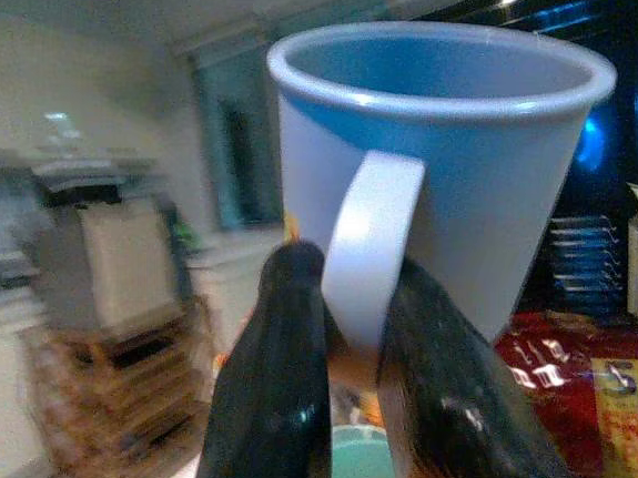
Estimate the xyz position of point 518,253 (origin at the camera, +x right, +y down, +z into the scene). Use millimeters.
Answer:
(51, 4, 117)

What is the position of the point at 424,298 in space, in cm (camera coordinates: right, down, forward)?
(1.7, 0.9, 7.1)

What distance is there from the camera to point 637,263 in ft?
1.160

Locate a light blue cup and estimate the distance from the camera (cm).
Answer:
[449, 149], 8.6 cm

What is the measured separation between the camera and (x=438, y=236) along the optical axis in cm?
10.1

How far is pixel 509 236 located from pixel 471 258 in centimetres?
1.1

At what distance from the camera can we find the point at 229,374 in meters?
0.063

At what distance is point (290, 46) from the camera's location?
0.120m

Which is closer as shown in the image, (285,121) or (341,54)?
(285,121)

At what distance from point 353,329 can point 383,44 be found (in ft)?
0.341

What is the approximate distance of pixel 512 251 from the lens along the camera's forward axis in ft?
0.373

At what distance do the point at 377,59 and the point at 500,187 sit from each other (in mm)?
72

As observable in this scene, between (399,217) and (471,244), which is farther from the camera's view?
(471,244)

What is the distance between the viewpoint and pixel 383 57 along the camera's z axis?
146 millimetres

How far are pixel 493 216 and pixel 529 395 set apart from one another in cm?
23.6

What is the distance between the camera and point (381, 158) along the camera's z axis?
0.276 feet

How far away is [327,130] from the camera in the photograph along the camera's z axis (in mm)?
93
